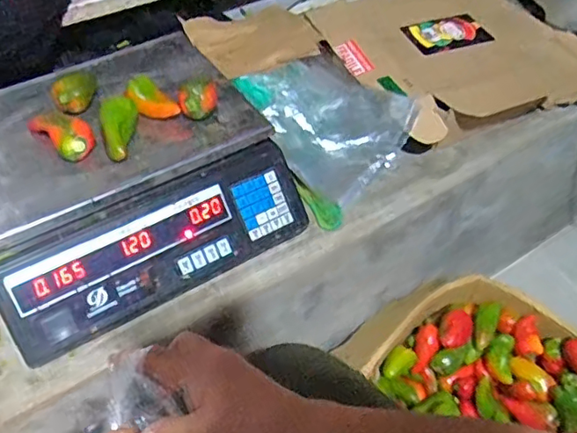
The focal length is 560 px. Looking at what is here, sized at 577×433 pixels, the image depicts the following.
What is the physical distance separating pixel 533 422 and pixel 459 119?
0.426m

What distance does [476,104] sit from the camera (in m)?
0.884

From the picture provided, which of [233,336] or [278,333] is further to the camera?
[278,333]

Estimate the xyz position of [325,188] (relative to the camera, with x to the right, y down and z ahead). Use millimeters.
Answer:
(47, -35, 713)

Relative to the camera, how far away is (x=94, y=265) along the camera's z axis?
0.553 meters

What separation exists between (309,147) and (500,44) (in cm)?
36.4

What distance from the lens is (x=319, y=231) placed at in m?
0.685

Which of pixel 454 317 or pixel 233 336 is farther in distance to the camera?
pixel 454 317

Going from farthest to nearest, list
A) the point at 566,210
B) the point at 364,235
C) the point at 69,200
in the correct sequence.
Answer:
the point at 566,210 → the point at 364,235 → the point at 69,200

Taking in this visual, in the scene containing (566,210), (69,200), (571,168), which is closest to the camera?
(69,200)

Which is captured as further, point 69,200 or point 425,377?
point 425,377

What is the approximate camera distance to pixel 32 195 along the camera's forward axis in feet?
1.785

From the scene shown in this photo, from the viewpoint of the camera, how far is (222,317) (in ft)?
2.083

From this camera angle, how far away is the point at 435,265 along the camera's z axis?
95.1cm

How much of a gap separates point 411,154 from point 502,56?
0.871 ft

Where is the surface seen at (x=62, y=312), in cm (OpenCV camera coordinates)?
(-22.2, 9.4, 53.8)

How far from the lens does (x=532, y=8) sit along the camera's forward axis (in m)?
1.041

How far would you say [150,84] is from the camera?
0.631 meters

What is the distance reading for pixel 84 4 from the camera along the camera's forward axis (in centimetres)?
73.8

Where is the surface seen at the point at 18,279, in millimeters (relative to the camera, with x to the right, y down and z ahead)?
(-258, 61, 522)

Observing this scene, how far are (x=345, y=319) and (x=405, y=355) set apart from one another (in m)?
0.100

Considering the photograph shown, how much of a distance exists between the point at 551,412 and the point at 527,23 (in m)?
0.622

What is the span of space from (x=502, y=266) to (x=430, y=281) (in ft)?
1.712
